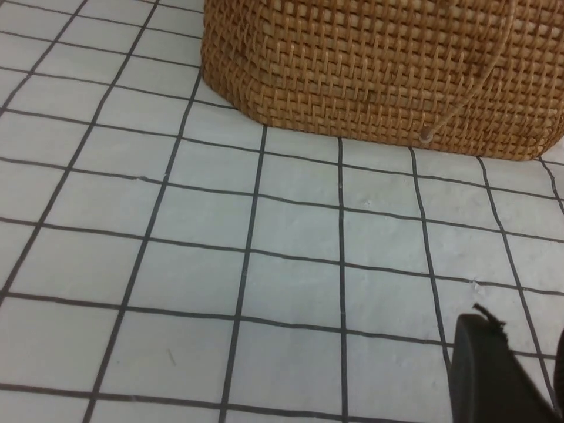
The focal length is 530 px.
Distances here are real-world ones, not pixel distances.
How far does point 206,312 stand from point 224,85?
6.46 inches

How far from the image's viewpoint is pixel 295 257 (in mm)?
262

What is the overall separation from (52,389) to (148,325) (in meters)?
0.041

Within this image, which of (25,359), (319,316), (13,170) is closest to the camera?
(25,359)

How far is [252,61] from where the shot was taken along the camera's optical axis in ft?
1.023

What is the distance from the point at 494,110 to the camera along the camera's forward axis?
0.322 metres

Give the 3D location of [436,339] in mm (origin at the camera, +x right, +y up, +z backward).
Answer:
(71, -59, -239)

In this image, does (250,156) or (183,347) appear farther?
(250,156)

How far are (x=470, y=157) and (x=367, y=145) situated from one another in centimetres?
7.1

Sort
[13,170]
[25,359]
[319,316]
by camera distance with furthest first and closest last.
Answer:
[13,170], [319,316], [25,359]

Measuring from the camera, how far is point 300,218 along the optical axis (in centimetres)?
28.2

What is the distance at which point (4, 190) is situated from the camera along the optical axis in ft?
0.872

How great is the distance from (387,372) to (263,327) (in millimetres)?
57

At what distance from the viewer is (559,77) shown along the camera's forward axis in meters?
0.310

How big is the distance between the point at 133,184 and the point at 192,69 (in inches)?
4.74

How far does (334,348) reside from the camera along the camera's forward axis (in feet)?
0.750

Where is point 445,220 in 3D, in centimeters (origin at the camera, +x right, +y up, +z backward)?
(9.4, -0.5, -29.8)

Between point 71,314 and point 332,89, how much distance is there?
18.6 cm

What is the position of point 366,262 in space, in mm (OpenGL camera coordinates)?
(43, -26, -267)

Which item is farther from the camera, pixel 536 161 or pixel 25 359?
pixel 536 161

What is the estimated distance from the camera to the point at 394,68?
304 millimetres

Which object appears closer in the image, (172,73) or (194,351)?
(194,351)

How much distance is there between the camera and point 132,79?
34.8cm
